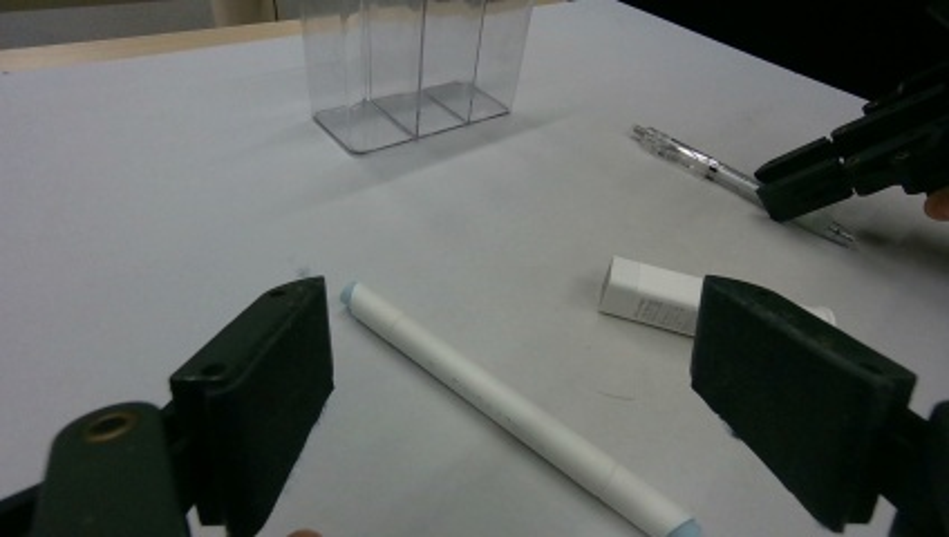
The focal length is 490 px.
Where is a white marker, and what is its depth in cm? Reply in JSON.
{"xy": [509, 412], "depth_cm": 16.3}
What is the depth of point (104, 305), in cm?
18.4
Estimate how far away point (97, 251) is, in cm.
20.3
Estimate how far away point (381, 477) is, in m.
0.15
